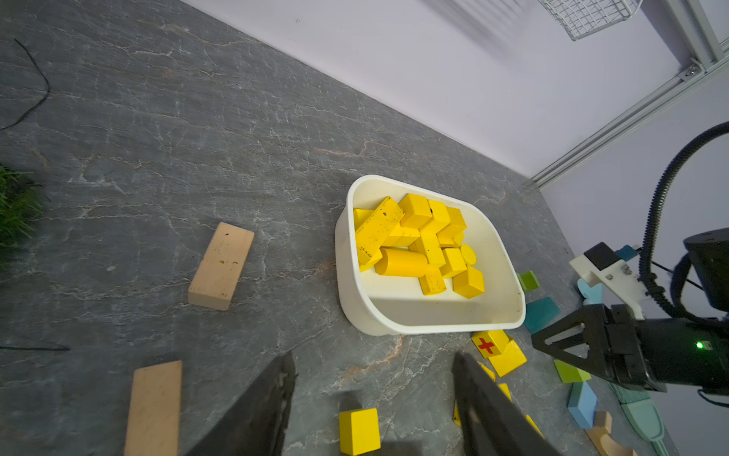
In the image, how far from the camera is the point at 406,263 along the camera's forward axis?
307 millimetres

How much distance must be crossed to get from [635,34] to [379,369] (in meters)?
0.78

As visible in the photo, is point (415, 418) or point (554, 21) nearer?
point (415, 418)

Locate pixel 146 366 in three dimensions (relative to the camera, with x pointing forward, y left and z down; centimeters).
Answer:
(17.6, 15.3, 9.2)

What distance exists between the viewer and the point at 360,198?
0.30m

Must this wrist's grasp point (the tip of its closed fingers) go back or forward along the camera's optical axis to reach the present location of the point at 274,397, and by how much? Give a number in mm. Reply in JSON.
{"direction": "back", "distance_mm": 17}

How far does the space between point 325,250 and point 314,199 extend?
67 mm

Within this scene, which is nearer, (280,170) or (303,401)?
(303,401)

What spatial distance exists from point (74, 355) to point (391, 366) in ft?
0.79

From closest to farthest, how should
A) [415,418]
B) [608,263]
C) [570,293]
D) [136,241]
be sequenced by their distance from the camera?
[136,241] → [415,418] → [608,263] → [570,293]

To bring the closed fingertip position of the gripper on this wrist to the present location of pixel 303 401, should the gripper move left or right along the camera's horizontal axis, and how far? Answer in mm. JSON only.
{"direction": "left", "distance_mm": 53}

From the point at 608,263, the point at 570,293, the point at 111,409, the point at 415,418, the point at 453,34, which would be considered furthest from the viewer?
the point at 570,293

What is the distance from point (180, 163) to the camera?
0.26 m

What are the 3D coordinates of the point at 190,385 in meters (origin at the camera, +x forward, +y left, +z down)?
(0.183, 0.127, 0.108)

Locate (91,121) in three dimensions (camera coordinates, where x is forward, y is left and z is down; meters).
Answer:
(0.233, 0.253, -0.088)

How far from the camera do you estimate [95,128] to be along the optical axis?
23.2cm

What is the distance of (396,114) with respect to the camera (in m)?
0.54

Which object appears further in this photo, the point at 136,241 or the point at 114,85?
the point at 114,85

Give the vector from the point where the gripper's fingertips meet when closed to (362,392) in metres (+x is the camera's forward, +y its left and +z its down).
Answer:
(0.144, 0.005, 0.096)

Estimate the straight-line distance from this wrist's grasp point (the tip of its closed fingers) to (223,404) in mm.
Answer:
157

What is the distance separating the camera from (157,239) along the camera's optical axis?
8.49 inches

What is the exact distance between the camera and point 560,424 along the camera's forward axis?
1.132 feet

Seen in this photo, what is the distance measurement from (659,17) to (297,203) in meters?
0.77

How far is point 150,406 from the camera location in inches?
6.20

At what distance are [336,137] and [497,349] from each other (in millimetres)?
354

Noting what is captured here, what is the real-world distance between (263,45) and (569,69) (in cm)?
63.6

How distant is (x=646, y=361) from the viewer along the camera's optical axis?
238 mm
